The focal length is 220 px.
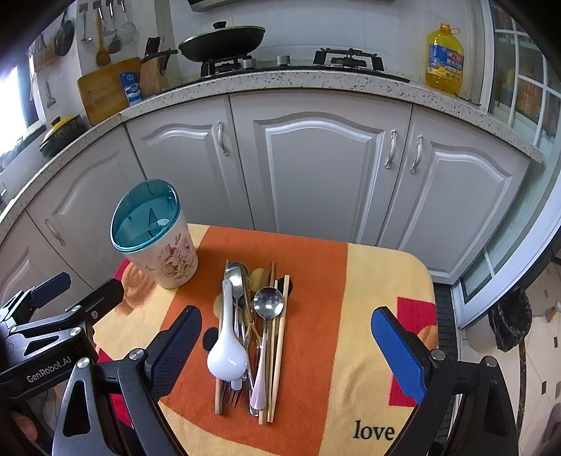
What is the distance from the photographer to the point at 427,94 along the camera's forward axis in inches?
11.38

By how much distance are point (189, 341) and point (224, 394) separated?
0.182 m

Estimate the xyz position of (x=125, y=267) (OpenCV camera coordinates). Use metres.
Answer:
(-0.324, 0.037, 0.361)

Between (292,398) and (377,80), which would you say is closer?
(292,398)

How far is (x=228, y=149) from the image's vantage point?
563mm

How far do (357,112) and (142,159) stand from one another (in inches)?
29.46

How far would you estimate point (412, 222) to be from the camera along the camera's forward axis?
0.589 metres

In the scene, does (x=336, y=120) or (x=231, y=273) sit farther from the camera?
(x=336, y=120)

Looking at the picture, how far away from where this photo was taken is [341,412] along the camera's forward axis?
0.195m

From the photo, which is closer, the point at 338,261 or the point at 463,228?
the point at 338,261

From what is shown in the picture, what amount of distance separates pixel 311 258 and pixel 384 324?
0.250 meters

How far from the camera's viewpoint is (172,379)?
2.87 inches

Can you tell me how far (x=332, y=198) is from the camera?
61.1 centimetres

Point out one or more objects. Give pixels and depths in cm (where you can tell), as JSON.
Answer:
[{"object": "white ceramic spoon", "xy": [226, 354], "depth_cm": 23.1}, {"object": "black bin bag", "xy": [508, 319]}]

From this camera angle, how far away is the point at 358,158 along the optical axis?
1.607ft

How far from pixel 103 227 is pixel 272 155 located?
62.9 centimetres

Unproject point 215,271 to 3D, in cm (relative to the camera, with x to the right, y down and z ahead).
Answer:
(-10.9, 3.7, 34.2)

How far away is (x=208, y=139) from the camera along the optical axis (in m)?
0.548
